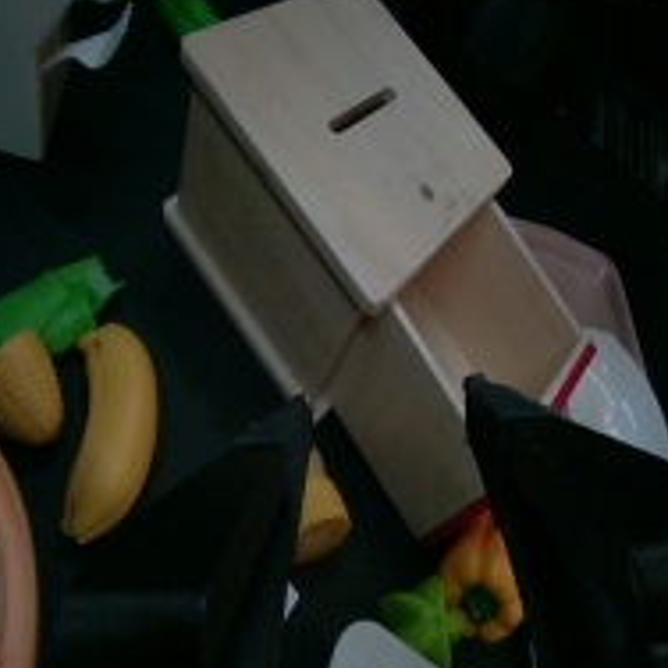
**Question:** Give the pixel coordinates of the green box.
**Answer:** The camera can't see the green box from here.

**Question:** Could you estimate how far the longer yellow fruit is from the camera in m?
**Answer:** around 0.276 meters

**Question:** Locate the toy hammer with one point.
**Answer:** I don't see any toy hammer in this image.

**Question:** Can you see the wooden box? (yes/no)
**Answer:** yes

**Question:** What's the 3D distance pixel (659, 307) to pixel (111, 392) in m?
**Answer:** around 0.499 meters

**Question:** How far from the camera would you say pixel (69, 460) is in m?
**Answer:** around 0.290 meters

